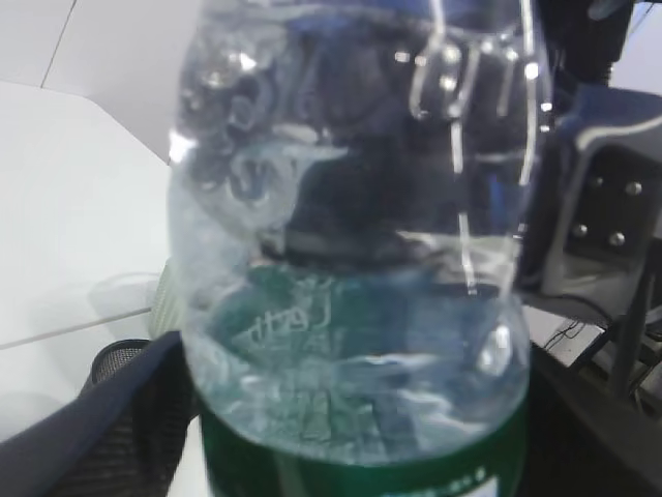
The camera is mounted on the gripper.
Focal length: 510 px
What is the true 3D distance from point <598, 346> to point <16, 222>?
around 229.9cm
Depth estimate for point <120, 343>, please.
around 38.5cm
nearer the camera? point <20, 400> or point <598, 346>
point <20, 400>
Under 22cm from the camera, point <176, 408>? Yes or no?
yes
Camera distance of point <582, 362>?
around 231.2cm
